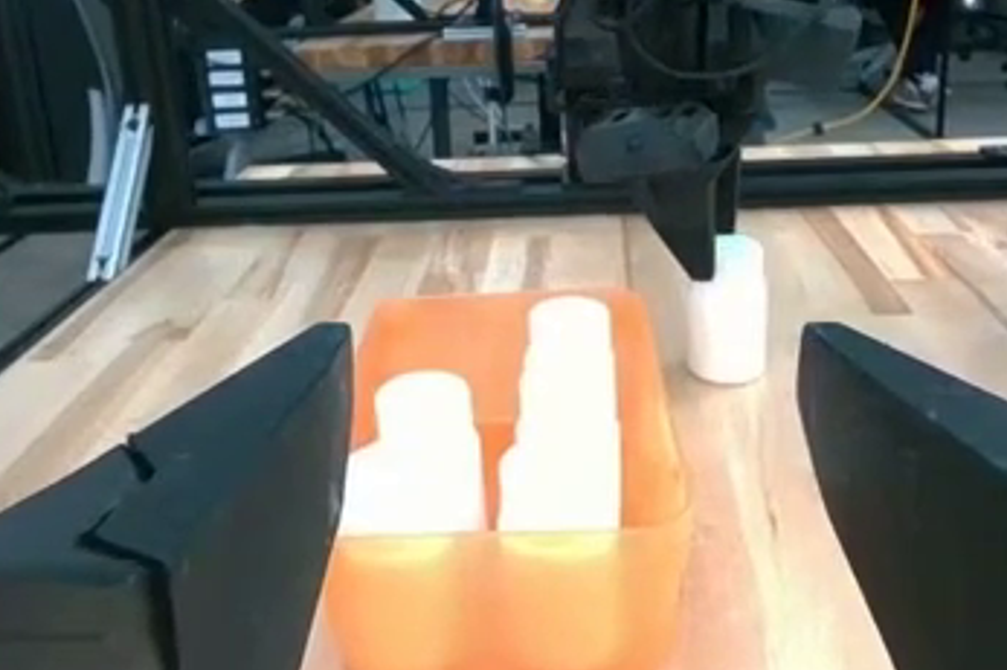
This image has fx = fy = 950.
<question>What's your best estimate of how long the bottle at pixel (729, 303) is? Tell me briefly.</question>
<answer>Around 0.078m long.</answer>
